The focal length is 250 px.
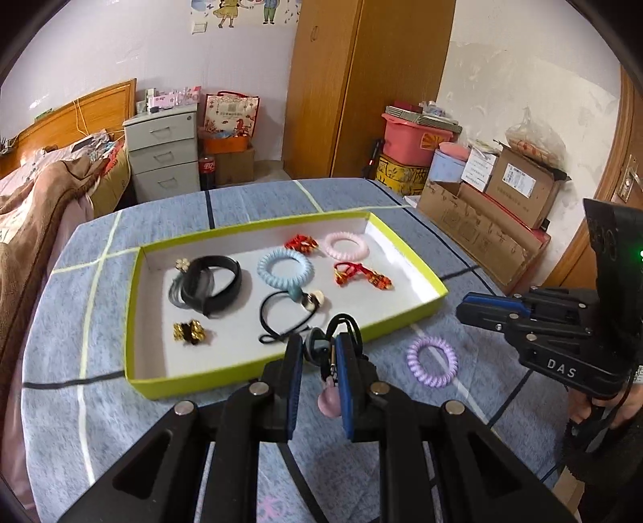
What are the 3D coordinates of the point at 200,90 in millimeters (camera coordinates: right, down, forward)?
(-724, -1143, 1069)

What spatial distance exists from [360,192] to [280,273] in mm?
251

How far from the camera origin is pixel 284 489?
11.0 cm

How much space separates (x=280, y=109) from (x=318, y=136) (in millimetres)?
653

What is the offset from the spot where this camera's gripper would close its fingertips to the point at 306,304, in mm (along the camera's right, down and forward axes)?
(-10, -10, 87)

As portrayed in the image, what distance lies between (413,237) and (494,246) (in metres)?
0.42

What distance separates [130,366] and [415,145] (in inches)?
44.73

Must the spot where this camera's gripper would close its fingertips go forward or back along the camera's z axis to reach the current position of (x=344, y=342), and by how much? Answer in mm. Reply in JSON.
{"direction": "back", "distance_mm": 26}

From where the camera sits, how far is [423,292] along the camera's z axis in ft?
0.81

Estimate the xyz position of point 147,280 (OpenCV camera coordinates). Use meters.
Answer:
(-0.171, 0.004, 0.205)

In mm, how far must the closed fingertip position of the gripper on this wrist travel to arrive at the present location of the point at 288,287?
102

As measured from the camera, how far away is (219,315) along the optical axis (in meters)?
0.20

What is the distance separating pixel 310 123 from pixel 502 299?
1.30 m

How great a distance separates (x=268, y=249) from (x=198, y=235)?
8.0cm

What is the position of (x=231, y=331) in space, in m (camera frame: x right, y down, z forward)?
(-0.070, 0.045, 0.189)

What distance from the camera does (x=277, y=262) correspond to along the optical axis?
10.07 inches

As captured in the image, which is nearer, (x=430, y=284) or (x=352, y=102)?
(x=430, y=284)

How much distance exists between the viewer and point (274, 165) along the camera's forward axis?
173.3 cm

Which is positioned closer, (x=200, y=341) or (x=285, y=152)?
(x=200, y=341)

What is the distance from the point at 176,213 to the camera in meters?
0.30

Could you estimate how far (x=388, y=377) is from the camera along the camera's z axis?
7.08 inches

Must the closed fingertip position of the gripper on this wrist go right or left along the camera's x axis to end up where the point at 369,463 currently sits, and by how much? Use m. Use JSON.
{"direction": "right", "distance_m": 0.034}

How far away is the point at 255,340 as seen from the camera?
0.19 meters

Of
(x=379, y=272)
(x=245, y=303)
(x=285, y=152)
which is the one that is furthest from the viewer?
(x=285, y=152)

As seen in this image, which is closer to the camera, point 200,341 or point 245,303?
point 200,341

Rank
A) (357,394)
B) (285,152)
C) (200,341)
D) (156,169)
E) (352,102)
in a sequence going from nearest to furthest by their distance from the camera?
(357,394)
(200,341)
(352,102)
(156,169)
(285,152)

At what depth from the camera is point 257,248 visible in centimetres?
26.7
